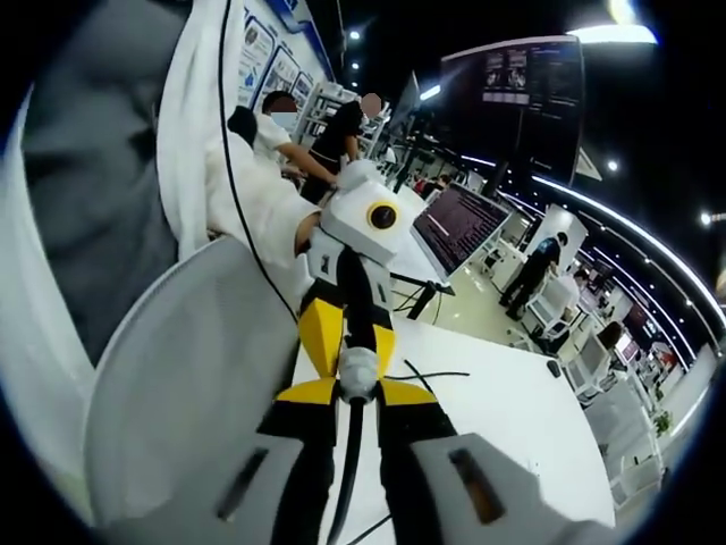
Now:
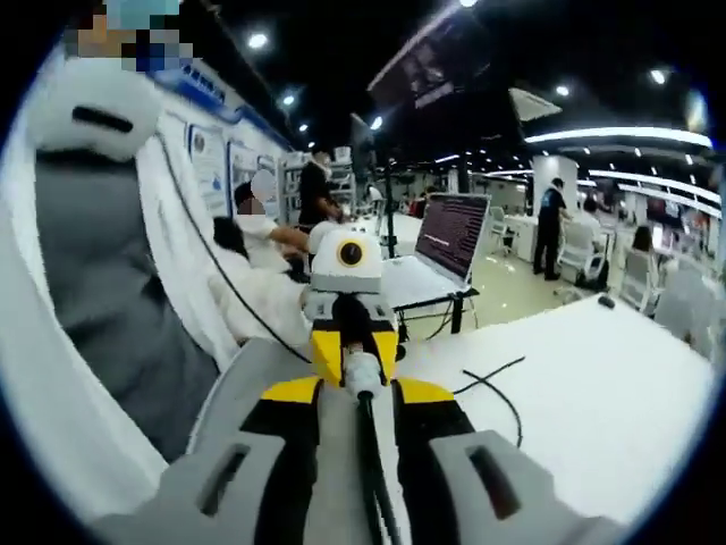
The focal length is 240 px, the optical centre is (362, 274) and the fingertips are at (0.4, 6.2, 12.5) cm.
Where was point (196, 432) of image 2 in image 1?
[130, 317]
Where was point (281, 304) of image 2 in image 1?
[276, 213]
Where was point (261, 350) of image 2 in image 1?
[230, 251]
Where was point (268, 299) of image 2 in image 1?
[262, 200]
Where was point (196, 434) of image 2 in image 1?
[130, 320]
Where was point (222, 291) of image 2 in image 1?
[217, 171]
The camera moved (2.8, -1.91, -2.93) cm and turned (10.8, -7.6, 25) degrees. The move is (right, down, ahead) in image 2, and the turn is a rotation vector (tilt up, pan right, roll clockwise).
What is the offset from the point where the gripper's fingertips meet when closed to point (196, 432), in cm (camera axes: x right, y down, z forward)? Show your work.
Match in image 1: (130, 317)
Lens distortion: too large to triangulate
Depth ≈ 13.8 cm
Right of the camera ≈ -14.7 cm
Down from the camera ≈ 14.0 cm
Offset = (right, down, depth) − fingertips = (-14.7, 14.0, 13.8) − (0.4, 6.2, 12.5) = (-15.1, 7.8, 1.3) cm
Between the fingers? no
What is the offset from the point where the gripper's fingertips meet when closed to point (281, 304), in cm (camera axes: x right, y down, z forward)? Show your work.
Match in image 1: (276, 213)
Lens distortion: too large to triangulate
Depth ≈ 31.0 cm
Right of the camera ≈ -10.9 cm
Down from the camera ≈ 4.1 cm
Offset = (right, down, depth) − fingertips = (-10.9, 4.1, 31.0) − (0.4, 6.2, 12.5) = (-11.3, -2.1, 18.5) cm
Between the fingers? no
